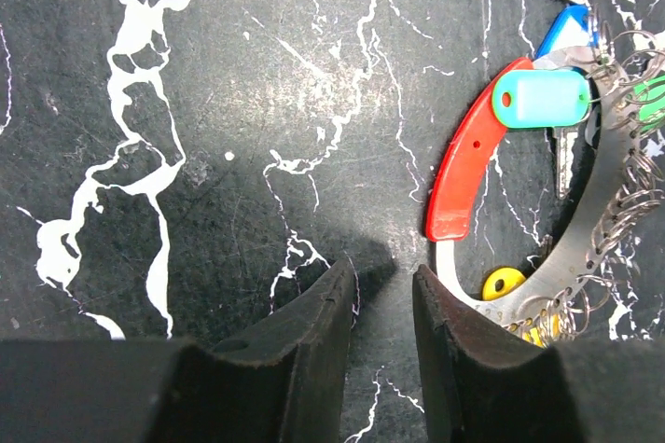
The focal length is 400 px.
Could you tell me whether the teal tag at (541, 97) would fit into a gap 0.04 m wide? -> Yes.
